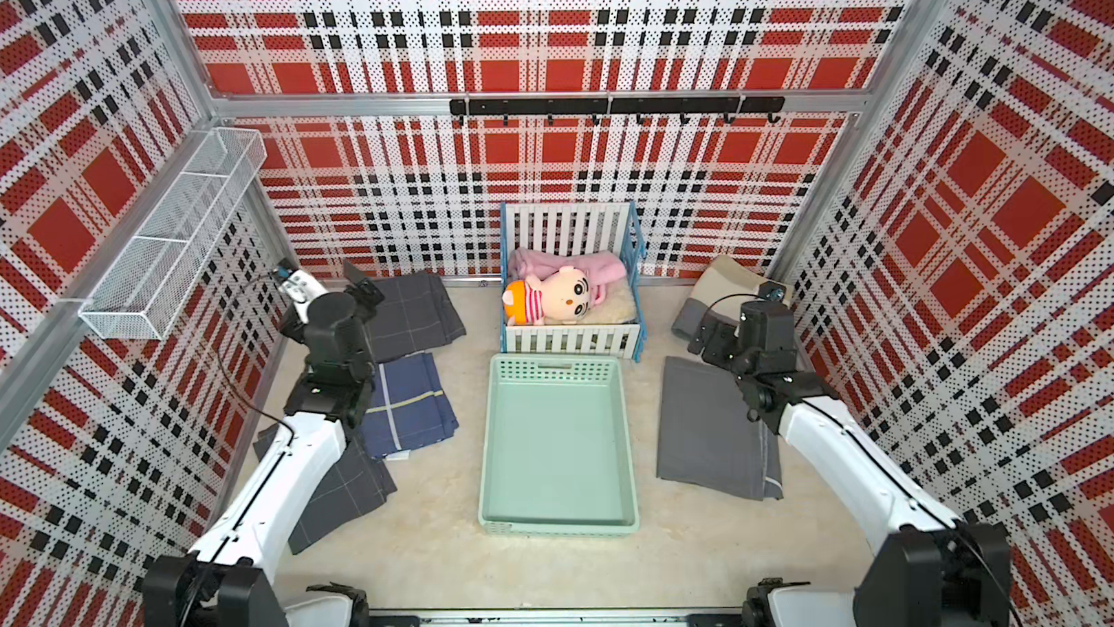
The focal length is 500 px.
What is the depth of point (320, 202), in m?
1.111
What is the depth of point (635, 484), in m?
0.824
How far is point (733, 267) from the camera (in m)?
1.212
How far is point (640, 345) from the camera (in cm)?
104.4
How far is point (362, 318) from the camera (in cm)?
72.2
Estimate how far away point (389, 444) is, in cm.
94.4
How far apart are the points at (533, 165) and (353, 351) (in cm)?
62.0
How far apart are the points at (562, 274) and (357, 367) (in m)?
0.505
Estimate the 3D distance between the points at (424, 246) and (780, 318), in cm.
83.4
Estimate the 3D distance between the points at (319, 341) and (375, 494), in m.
0.425
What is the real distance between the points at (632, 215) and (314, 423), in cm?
81.2
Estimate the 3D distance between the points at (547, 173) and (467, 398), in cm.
50.5
